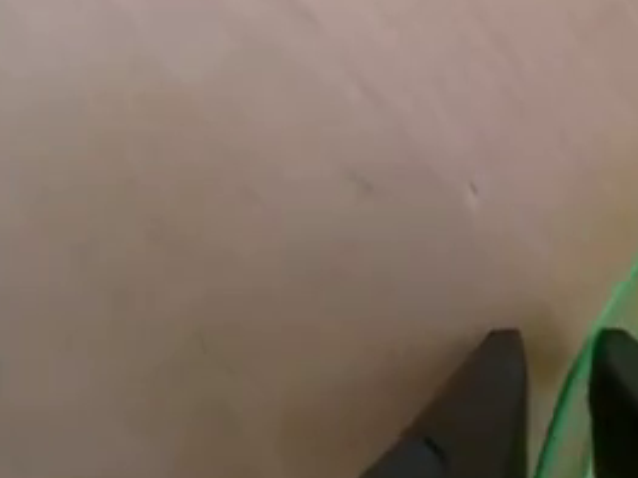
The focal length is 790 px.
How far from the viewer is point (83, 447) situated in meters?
0.11

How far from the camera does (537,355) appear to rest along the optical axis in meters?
0.12

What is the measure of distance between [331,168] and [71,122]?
0.108 ft

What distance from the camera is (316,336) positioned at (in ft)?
0.38

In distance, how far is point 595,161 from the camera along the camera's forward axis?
0.403 feet

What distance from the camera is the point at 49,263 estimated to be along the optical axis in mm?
106

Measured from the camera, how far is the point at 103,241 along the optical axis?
0.11m

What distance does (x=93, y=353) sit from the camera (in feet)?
0.35

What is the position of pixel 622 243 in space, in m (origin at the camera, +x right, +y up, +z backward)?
(0.049, -0.001, -0.121)

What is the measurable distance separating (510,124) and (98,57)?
0.06 meters

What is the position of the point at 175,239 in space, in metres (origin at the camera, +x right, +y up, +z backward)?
(-0.018, 0.000, -0.110)

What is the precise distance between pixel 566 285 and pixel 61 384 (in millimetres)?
72

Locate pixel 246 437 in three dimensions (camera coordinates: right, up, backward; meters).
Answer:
(-0.009, -0.027, -0.111)

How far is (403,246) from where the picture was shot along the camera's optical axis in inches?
4.58

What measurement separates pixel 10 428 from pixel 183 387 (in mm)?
21

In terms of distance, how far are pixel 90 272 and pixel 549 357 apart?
0.07m

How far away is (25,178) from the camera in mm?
105
